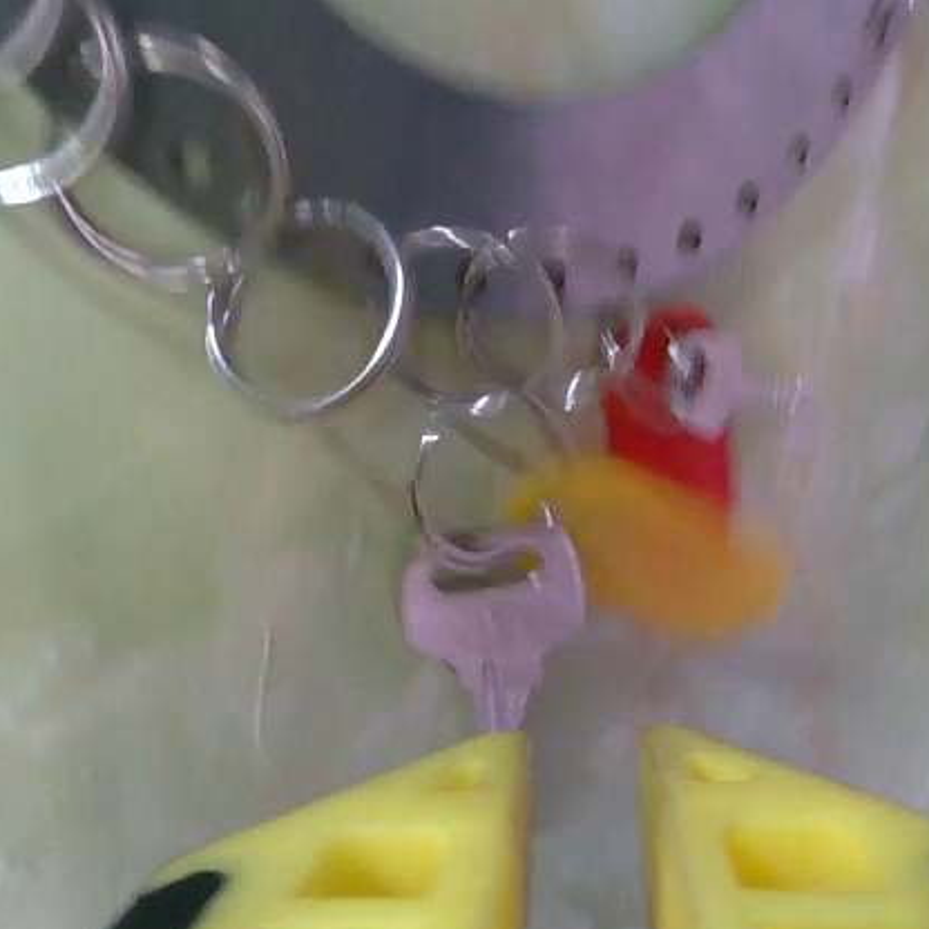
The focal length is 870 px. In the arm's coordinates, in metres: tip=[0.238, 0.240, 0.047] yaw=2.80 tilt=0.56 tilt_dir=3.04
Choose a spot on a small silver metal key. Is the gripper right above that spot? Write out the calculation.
Small silver metal key: at (492, 613)
Where the gripper would land: (458, 635)
Gap right in the image ≈ 0.005 m
Gap up in the image ≈ 0.003 m
Image right, in the arm's axes = (cos(yaw), sin(yaw)) = (cos(2.80), sin(2.80)) = (-0.942, 0.335)
Image up, in the arm's axes = (-sin(yaw), cos(yaw)) = (-0.335, -0.942)
Move = gap right * image right + gap up * image up = 0.005 * (-0.942, 0.335) + 0.003 * (-0.335, -0.942) = (-0.006, -0.001) m
New position = tip + move = (0.238, 0.240) + (-0.006, -0.001) = (0.232, 0.239) m
Length of the move = sqrt((-0.006)^2 + (-0.001)^2) = 0.006 m
Lined up (within 0.02 m)? 0.006 < 0.02, so yes
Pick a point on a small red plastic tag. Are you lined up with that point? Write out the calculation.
Small red plastic tag: at (666, 416)
Where the gripper would land: (458, 635)
Gap right in the image ≈ 0.037 m
Gap up in the image ≈ 0.024 m
Image right, in the arm's axes = (cos(yaw), sin(yaw)) = (cos(2.80), sin(2.80)) = (-0.942, 0.335)
Image up, in the arm's axes = (-sin(yaw), cos(yaw)) = (-0.335, -0.942)
Move = gap right * image right + gap up * image up = 0.037 * (-0.942, 0.335) + 0.024 * (-0.335, -0.942) = (-0.043, -0.010) m
New position = tip + move = (0.238, 0.240) + (-0.043, -0.010) = (0.195, 0.230) m
Length of the move = sqrt((-0.043)^2 + (-0.010)^2) = 0.044 m
Lined up (within 0.02 m)? 0.044 >= 0.02, so no
